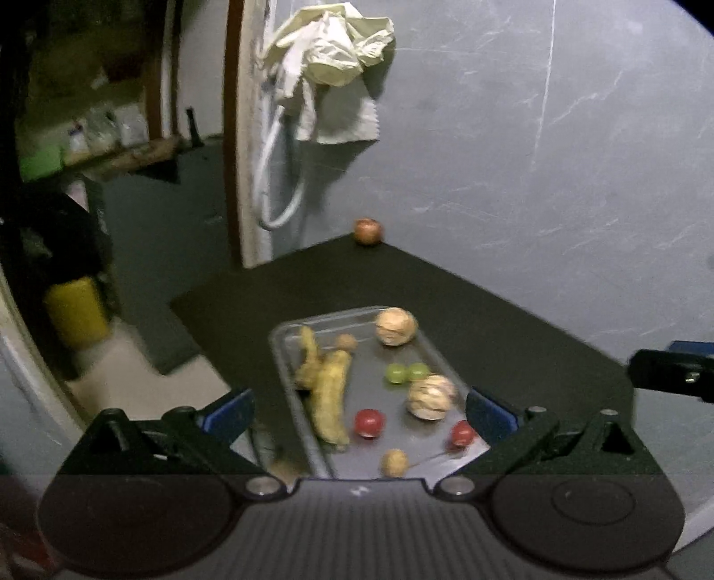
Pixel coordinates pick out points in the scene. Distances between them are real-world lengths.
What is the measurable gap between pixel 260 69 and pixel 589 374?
0.929 metres

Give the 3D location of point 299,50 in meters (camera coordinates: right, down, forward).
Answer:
(-0.120, -0.503, 0.489)

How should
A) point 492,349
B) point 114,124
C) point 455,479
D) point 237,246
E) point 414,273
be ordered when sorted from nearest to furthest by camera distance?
point 455,479 < point 492,349 < point 414,273 < point 237,246 < point 114,124

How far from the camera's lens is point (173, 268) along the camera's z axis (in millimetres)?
1093

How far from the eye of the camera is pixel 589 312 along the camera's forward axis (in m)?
0.492

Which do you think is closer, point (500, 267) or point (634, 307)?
point (634, 307)

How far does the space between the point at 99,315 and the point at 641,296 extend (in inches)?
77.95

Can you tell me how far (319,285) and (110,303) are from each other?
1550 mm

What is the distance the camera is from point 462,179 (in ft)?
1.862

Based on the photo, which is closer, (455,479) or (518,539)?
(518,539)

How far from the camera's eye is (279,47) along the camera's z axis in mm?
538

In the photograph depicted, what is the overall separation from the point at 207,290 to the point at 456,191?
492 millimetres

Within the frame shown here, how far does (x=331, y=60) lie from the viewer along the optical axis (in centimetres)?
47.0

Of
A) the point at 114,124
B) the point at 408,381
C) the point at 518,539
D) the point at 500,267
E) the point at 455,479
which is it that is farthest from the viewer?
the point at 114,124

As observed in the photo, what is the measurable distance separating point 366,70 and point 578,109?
44.6 cm

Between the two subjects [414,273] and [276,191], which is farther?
[276,191]

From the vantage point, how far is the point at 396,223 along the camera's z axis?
2.343ft

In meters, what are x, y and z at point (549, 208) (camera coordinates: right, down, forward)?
(0.320, -0.172, 0.480)

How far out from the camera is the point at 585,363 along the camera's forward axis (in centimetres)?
46.5

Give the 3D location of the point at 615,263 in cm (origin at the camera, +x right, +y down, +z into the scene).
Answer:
(42.5, -7.7, 42.9)

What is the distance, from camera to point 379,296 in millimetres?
568

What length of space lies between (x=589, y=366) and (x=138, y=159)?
1.311 metres

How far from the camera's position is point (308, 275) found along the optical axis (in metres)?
0.601
